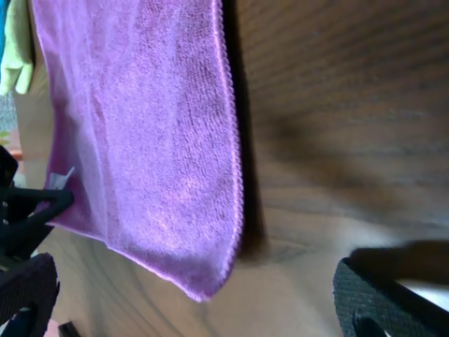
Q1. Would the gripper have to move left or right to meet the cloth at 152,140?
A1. Looks like left.

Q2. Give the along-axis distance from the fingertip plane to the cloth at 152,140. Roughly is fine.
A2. Approx. 0.10 metres.

